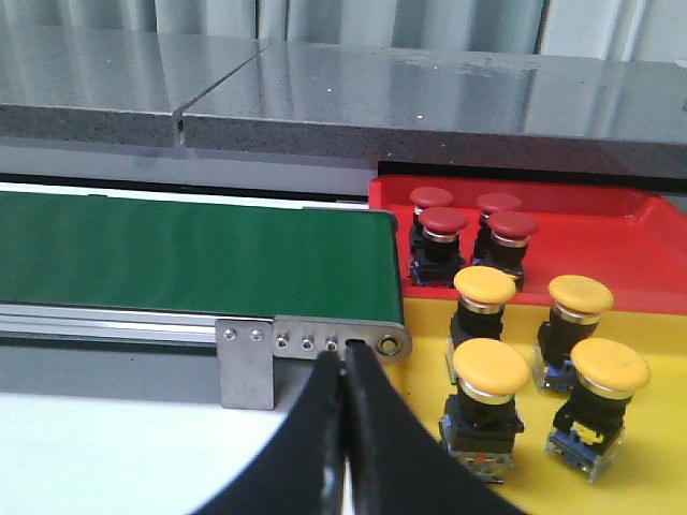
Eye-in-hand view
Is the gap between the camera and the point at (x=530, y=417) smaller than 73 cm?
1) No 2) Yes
2) Yes
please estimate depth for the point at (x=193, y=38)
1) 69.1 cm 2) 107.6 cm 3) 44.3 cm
2) 107.6 cm
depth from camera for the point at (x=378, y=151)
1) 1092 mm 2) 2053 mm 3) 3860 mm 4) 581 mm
4) 581 mm
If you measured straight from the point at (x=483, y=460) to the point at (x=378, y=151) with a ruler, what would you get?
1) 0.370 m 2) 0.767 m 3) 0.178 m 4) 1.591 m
1) 0.370 m
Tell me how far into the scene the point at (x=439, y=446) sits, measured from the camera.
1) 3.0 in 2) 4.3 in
1) 3.0 in
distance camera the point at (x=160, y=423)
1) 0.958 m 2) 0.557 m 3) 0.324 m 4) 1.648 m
3) 0.324 m
